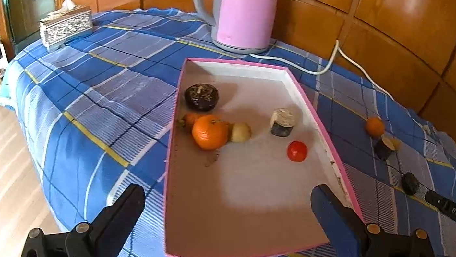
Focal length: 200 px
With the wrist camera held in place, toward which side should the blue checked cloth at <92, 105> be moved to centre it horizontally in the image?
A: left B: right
B
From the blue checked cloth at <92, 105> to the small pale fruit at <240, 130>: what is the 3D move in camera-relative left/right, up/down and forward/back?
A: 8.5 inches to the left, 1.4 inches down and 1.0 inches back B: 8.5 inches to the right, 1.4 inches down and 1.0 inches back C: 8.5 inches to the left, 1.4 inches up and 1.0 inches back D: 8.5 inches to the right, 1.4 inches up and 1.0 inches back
B
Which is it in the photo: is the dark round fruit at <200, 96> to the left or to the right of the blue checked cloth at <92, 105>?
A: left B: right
B
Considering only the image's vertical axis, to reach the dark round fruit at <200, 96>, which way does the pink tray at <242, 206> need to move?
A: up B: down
A
